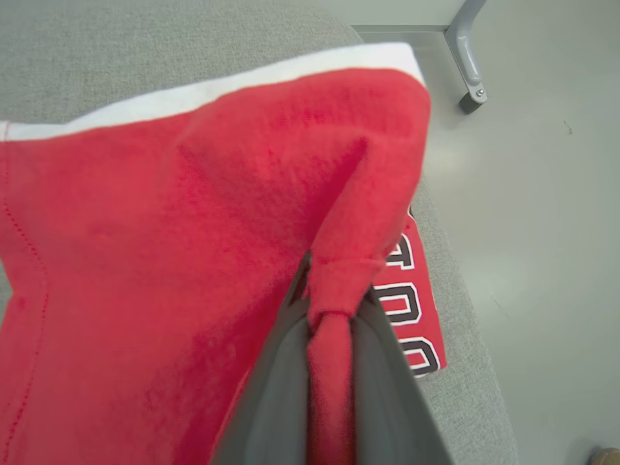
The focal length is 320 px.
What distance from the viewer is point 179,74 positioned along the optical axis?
0.22 metres

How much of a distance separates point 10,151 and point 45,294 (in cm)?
9.0

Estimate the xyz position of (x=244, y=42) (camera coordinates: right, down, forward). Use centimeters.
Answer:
(-5.2, -14.8, 24.6)

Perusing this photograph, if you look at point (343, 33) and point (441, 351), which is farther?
point (343, 33)

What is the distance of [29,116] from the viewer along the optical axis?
18.3cm

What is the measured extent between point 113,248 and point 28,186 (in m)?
0.06

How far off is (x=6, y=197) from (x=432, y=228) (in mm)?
261

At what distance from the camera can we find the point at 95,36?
21.3cm

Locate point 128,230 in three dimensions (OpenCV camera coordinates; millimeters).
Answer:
(-90, -1, 158)

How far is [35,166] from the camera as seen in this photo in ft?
0.56

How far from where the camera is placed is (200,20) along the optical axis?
243mm

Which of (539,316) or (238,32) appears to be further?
(539,316)

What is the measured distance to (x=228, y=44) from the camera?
0.790 ft

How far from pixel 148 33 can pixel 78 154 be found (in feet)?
0.38

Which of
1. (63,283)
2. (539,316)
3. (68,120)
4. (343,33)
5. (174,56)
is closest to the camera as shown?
(63,283)

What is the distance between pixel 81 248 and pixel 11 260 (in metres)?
0.04

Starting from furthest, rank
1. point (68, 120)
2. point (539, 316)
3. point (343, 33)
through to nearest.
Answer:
point (539, 316) → point (343, 33) → point (68, 120)

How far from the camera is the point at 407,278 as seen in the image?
0.20m

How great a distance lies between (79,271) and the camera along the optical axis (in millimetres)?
156

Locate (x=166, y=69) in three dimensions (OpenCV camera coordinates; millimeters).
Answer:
(-100, -113, 218)

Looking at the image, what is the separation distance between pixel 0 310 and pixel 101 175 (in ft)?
0.27

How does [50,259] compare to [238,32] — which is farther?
[238,32]

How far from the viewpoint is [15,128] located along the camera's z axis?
17.9 cm
